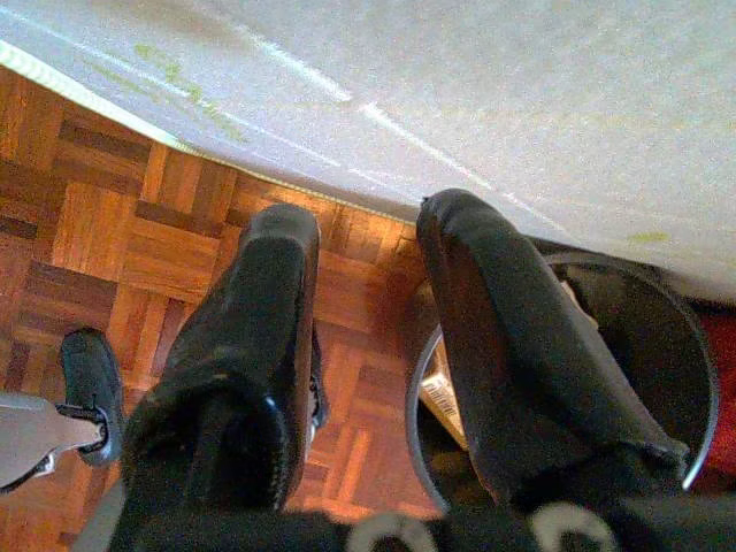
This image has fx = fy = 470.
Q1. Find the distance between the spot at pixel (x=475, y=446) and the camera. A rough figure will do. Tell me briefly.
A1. 0.07 m.

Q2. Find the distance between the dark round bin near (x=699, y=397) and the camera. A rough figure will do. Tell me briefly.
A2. 0.46 m.

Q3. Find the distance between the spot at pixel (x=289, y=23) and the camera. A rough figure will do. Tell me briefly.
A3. 0.12 m.

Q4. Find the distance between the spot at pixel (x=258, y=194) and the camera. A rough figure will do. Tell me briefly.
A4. 0.68 m.

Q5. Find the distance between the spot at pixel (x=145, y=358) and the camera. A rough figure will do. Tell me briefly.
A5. 0.70 m.

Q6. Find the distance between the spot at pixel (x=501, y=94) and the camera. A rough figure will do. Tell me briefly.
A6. 0.13 m.

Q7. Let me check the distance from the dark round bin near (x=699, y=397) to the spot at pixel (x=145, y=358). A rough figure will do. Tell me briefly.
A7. roughly 0.71 m

